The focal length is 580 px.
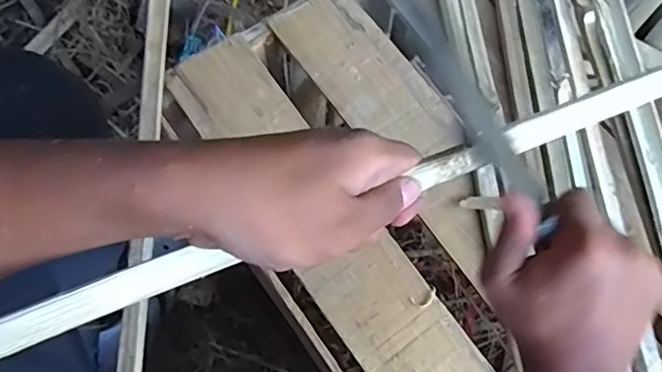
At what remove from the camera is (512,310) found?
338 millimetres

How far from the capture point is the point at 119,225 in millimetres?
270

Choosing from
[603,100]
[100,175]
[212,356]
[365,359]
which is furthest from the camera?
[212,356]

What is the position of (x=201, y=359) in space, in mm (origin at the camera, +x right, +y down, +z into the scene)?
(-175, 235, 780)

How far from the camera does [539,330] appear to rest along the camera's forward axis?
0.332 metres

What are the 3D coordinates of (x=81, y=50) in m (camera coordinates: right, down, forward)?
(-0.383, -0.207, 0.909)

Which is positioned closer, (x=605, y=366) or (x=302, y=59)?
(x=605, y=366)

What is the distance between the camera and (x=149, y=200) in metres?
0.254

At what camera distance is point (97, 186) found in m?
0.257

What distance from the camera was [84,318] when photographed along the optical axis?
0.283 meters

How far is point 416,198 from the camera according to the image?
316 mm

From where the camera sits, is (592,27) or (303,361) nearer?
(592,27)

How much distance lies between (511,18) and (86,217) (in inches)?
18.91

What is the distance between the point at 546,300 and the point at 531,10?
37.8cm

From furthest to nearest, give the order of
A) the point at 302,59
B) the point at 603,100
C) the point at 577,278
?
the point at 302,59 > the point at 603,100 > the point at 577,278

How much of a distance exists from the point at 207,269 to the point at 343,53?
344 mm

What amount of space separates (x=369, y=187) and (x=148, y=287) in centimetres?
12.1

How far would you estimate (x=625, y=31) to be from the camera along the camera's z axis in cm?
58.1

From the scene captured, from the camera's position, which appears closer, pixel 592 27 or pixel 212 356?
pixel 592 27

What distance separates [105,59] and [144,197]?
2.447ft

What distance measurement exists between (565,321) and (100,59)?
0.817 m

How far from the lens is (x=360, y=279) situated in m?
0.516

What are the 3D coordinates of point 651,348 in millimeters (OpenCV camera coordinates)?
(271, 137, 478)
